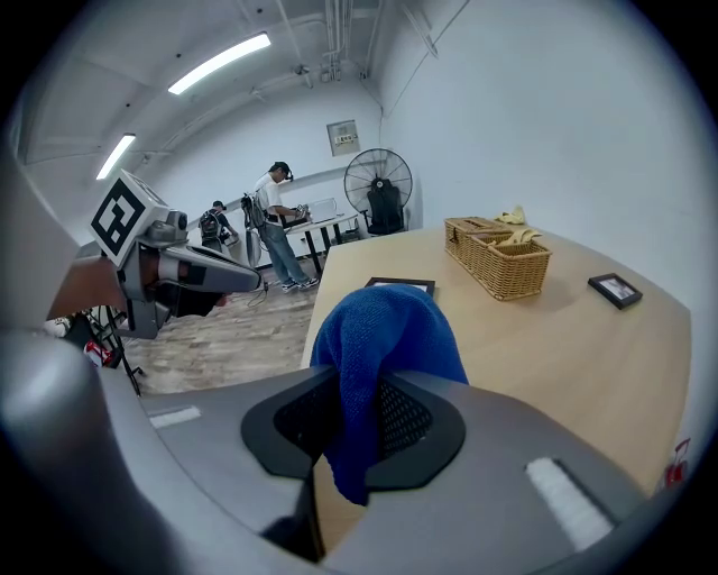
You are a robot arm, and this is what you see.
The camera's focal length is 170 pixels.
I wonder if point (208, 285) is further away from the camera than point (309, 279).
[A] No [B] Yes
A
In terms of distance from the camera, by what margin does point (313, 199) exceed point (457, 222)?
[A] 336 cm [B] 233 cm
B
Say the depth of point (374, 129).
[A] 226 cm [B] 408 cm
A
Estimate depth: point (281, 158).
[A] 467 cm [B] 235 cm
B
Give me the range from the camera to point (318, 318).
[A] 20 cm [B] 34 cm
B
